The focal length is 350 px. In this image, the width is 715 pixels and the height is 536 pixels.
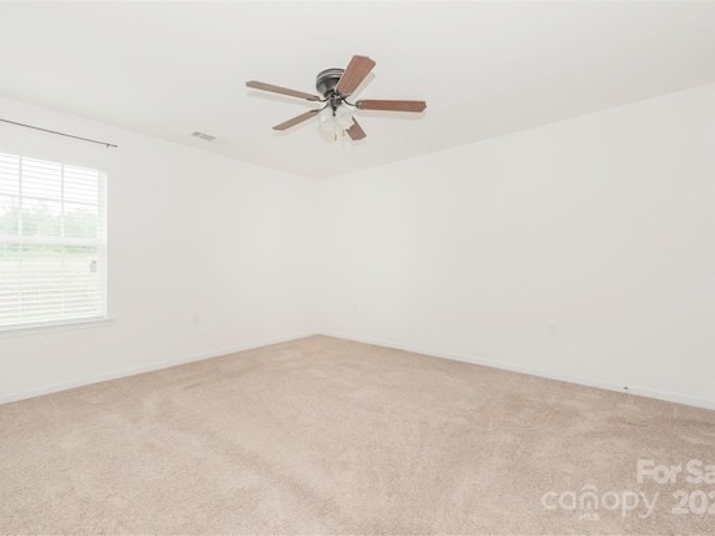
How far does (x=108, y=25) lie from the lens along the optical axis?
210cm

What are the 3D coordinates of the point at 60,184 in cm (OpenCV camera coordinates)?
(-281, -79, 331)

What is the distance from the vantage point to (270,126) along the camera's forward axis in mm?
3629

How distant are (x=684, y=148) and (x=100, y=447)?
16.2 feet

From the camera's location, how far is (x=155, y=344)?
13.0 ft

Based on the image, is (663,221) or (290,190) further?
(290,190)

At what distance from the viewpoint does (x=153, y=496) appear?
1794mm

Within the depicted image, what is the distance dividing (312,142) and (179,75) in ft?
5.41

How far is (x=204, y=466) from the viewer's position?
206 centimetres

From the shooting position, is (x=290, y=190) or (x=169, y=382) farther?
(x=290, y=190)

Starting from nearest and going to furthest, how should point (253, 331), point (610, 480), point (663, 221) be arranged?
point (610, 480) → point (663, 221) → point (253, 331)

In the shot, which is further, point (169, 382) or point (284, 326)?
point (284, 326)

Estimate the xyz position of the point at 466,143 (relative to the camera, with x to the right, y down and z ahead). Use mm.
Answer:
(1287, -1474, 4167)

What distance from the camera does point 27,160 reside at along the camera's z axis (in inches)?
123

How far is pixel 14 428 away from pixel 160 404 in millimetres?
915

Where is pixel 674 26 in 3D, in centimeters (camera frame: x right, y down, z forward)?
(192, -146, 214)

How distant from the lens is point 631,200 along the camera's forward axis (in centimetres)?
317

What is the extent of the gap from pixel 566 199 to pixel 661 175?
0.72 metres

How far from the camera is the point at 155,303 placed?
3.97 m

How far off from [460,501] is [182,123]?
12.9 feet

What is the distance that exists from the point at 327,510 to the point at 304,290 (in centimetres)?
416

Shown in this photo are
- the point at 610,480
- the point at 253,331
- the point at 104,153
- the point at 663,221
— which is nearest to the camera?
the point at 610,480

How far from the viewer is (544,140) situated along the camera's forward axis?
3635 millimetres
